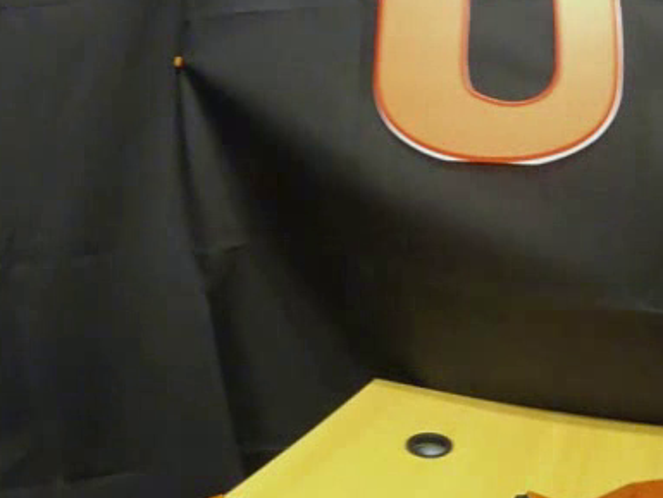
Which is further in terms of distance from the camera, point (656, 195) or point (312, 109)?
point (312, 109)

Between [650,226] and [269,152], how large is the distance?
0.479 meters

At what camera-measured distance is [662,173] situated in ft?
1.587

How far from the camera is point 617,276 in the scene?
527 millimetres

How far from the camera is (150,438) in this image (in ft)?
2.391

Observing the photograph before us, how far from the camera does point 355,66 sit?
64.6cm

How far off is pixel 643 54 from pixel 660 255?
24.4 centimetres

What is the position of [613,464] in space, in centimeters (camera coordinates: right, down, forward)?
(30.2, 26.2, 49.6)

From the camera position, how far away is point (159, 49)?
713 millimetres

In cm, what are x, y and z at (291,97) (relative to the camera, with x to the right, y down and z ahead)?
(-5.3, -22.2, 68.6)

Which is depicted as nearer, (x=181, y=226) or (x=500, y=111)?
(x=500, y=111)

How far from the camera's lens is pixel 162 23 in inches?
27.94

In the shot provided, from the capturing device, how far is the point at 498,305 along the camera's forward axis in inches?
24.24

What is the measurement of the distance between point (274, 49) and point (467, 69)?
0.860 feet

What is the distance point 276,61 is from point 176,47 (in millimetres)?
167

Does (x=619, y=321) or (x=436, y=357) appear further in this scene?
(x=436, y=357)

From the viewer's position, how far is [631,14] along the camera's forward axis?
47.8 centimetres

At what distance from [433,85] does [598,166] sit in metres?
0.213

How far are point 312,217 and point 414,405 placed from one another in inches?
12.09

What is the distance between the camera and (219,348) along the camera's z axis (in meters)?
0.787

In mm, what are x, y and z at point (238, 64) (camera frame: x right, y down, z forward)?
(-130, -286, 709)
